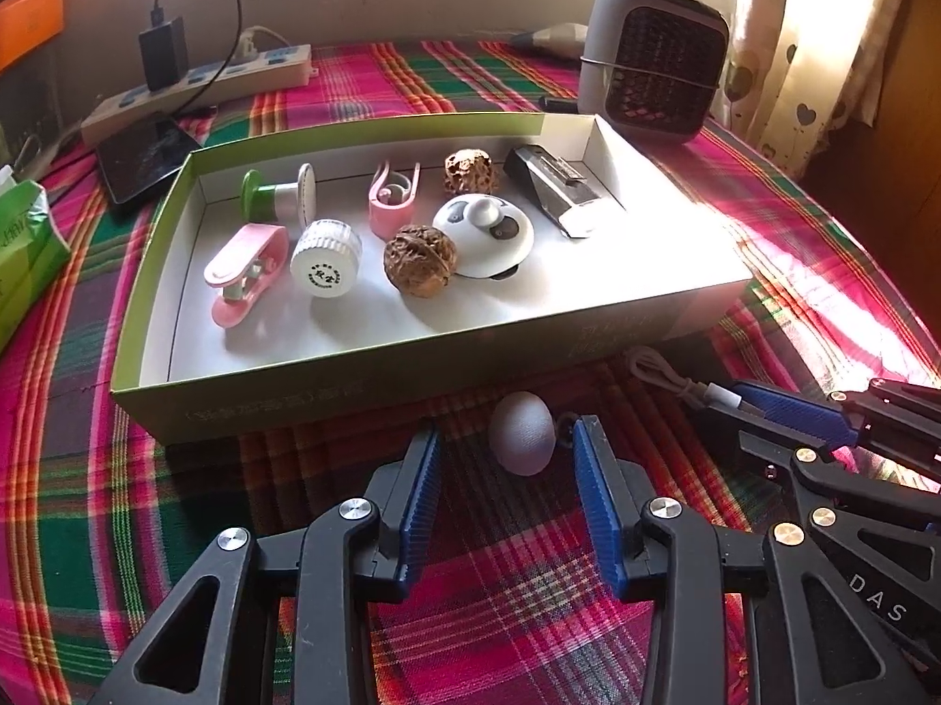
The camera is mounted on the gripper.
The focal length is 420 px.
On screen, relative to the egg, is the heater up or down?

Up

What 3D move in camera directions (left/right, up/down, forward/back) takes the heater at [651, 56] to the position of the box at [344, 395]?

Left 15.5 cm, down 21.8 cm, back 13.3 cm

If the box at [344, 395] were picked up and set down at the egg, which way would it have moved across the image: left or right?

Right

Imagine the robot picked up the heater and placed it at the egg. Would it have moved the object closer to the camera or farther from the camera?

Closer

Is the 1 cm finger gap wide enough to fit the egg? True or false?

False

